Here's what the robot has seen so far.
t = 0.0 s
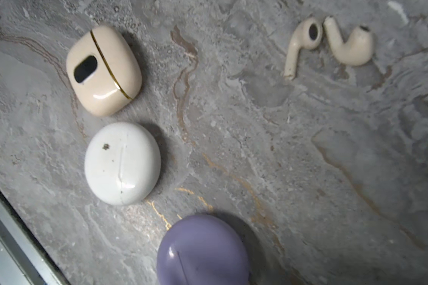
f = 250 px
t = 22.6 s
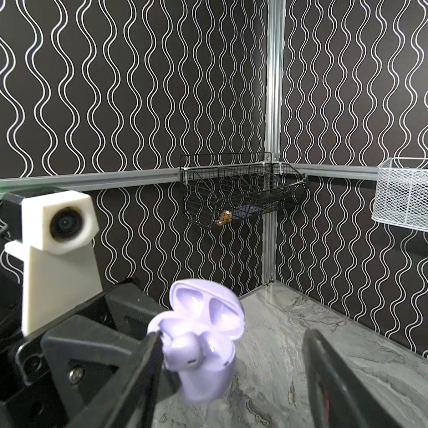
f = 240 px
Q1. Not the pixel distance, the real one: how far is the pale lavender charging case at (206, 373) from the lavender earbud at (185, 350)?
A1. About 0.5 in, straight-line.

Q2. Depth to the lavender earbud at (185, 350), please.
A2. About 4.2 in from the camera.

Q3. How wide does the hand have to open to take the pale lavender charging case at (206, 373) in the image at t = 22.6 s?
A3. 1.8 in, roughly.

